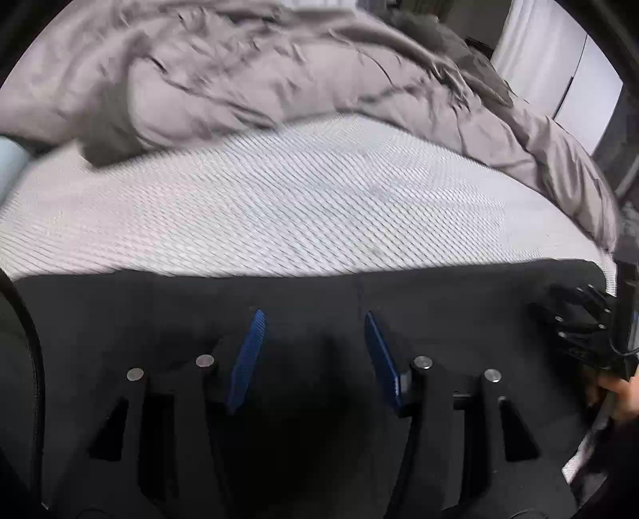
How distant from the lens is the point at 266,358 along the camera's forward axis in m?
0.126

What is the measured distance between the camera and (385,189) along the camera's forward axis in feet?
0.939

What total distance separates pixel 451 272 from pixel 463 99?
1.489 ft

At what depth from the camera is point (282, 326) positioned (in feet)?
0.458

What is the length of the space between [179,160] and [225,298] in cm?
22.4

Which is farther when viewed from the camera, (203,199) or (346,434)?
(203,199)

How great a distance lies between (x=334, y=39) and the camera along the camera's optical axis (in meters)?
0.380

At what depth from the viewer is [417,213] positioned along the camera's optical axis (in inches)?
10.56

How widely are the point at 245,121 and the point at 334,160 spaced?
148 mm

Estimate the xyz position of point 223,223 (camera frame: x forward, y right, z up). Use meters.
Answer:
(0.216, -0.082, 0.024)

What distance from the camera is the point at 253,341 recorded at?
3.62 inches

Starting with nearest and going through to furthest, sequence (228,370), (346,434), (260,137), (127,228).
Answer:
1. (228,370)
2. (346,434)
3. (127,228)
4. (260,137)

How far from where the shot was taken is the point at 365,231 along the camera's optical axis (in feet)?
0.781

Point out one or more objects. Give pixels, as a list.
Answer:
- white wall panel [559, 64]

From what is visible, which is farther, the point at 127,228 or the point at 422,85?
the point at 422,85

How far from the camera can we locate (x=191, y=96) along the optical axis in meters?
0.273

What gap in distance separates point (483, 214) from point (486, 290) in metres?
0.171

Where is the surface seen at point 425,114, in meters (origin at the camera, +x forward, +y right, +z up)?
(0.406, 0.232, 0.275)
